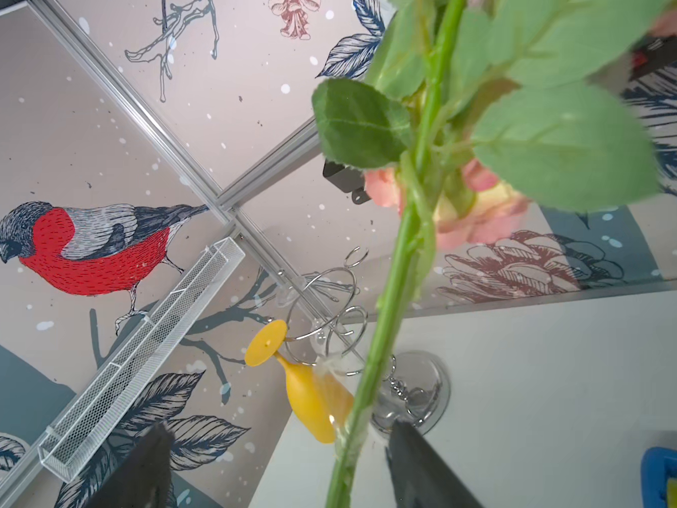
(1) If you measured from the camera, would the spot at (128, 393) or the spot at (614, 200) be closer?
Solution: spot at (614, 200)
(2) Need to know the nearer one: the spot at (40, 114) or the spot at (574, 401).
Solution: spot at (574, 401)
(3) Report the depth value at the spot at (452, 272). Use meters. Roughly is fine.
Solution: 0.69
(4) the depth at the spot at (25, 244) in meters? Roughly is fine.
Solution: 0.51
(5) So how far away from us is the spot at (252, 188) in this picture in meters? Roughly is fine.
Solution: 0.69
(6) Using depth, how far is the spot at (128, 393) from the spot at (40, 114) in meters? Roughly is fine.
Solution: 0.52
